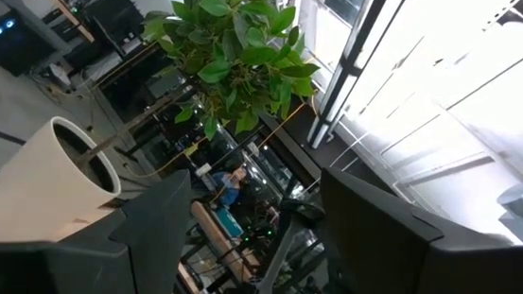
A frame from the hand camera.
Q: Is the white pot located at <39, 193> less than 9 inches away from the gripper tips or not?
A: Nope
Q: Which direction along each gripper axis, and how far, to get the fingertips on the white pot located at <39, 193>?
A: Left 9.1 inches, down 5.5 inches, forward 8.4 inches
